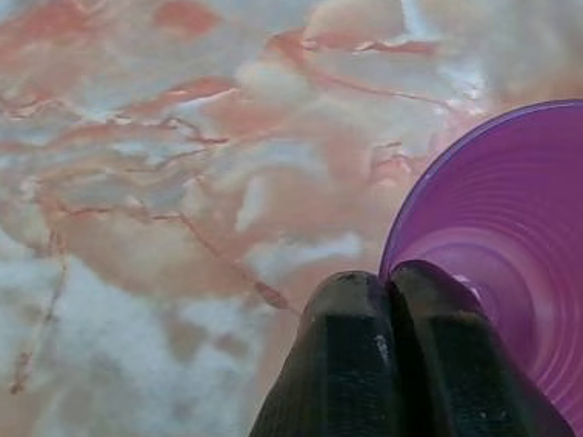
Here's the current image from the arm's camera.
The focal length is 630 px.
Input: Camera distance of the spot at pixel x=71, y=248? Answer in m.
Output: 0.216m
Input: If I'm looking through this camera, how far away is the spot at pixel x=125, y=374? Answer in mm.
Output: 194mm
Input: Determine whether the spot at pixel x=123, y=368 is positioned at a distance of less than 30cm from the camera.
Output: yep
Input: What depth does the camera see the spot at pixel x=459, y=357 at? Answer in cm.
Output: 6.8cm
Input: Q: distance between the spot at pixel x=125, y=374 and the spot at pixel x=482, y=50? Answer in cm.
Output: 17.8cm
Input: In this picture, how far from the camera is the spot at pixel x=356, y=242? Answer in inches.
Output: 8.2in
